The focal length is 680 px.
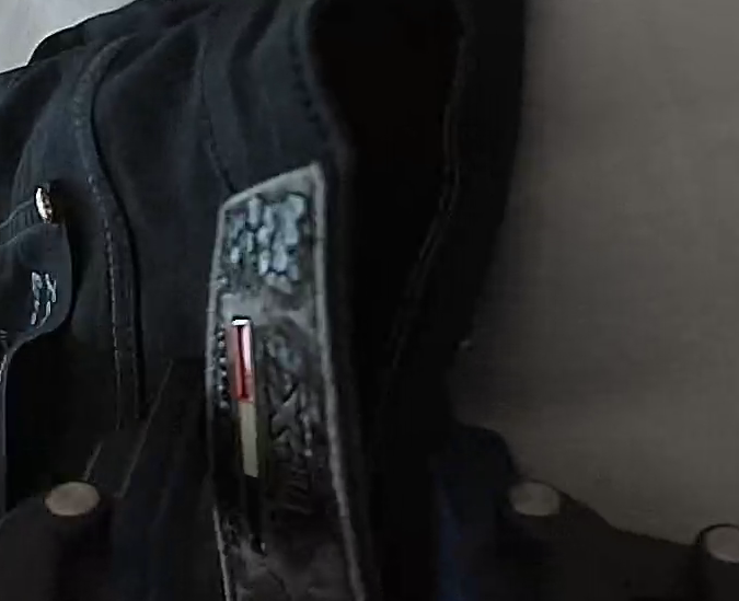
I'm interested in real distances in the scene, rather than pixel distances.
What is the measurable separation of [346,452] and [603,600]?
4.1 centimetres

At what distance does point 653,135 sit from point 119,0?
230 millimetres

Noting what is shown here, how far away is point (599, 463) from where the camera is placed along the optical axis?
9.8cm

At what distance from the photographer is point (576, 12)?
0.374ft

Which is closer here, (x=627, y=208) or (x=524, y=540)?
(x=524, y=540)

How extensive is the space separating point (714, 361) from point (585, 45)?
0.060m

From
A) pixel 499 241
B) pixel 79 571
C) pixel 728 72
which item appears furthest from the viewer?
pixel 499 241

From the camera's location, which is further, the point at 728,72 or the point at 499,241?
the point at 499,241

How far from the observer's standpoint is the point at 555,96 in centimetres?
11.5

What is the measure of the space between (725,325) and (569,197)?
0.035 metres

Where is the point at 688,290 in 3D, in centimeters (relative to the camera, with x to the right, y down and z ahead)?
(4.9, 0.0, 9.4)

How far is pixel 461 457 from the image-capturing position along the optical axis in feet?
0.310

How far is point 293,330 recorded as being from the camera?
9.9cm

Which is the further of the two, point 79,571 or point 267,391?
point 267,391

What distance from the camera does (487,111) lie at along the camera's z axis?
116 millimetres

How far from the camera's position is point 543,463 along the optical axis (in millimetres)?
104

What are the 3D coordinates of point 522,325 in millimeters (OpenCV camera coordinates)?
(26, 5, 111)

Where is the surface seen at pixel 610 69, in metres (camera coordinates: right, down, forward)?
(0.043, -0.039, 0.107)

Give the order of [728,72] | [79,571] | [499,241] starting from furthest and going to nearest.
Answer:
[499,241] → [728,72] → [79,571]

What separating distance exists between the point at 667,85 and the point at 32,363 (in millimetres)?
159

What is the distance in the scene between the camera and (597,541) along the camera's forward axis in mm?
75

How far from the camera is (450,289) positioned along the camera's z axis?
0.113 m
